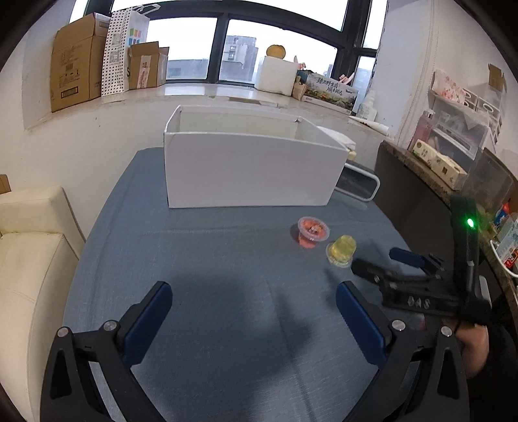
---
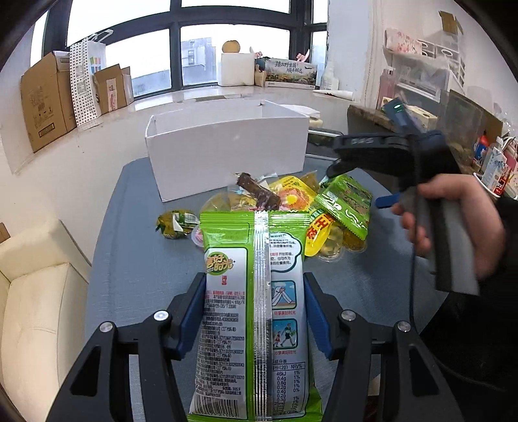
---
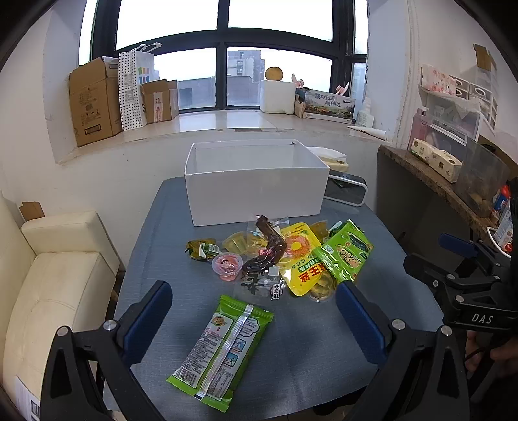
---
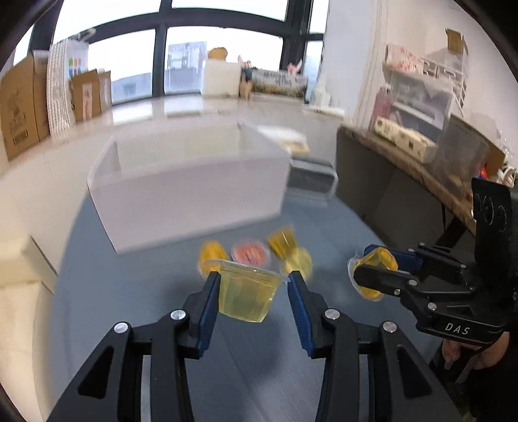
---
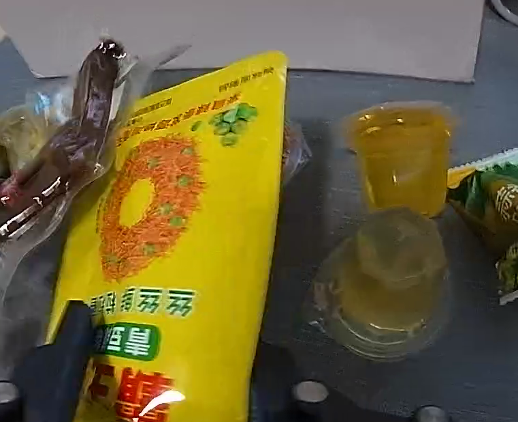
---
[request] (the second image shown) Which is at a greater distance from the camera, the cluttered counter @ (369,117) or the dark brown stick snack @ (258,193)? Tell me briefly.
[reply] That would be the cluttered counter.
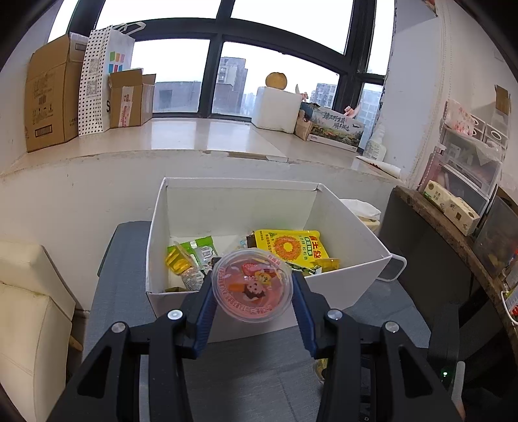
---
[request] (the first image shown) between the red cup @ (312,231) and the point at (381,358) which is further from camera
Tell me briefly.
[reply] The red cup @ (312,231) is deeper.
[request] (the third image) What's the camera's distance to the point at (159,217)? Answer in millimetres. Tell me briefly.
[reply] Depth: 424 mm.
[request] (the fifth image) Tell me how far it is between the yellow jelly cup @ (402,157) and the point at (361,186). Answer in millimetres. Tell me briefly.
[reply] About 32 mm.
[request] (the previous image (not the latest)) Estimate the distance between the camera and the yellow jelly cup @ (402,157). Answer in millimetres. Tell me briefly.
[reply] Estimated at 134 mm.
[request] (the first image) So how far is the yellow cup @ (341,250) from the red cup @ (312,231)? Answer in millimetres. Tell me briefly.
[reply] About 52 mm, straight-line.
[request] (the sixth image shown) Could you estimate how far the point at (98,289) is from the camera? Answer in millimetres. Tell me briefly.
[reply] Around 222 mm.
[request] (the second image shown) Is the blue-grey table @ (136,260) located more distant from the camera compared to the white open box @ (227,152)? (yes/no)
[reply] No
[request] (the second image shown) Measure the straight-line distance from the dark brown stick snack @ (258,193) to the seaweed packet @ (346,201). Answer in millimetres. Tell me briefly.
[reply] Roughly 120 mm in a straight line.
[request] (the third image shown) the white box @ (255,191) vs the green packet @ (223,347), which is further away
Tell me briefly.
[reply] Looks like the white box.
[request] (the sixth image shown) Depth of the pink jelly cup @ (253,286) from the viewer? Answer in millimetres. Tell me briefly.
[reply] Depth: 111 mm.
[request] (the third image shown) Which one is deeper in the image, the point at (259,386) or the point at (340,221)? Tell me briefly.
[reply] The point at (340,221).
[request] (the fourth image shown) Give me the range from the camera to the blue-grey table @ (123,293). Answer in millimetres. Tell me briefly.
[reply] Roughly 203 mm from the viewpoint.
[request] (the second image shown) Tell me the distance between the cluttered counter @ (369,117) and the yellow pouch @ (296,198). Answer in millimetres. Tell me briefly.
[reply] Straight line: 627 mm.
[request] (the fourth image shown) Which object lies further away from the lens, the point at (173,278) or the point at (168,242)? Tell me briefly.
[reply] My answer is the point at (168,242).
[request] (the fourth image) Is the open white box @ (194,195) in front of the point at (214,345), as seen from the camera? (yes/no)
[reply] No
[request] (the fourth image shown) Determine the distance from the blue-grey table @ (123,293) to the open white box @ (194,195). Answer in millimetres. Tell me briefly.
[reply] About 161 mm apart.
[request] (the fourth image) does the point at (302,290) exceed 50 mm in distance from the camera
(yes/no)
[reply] Yes
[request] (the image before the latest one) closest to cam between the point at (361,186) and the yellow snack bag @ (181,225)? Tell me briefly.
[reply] The yellow snack bag @ (181,225) is nearer the lens.
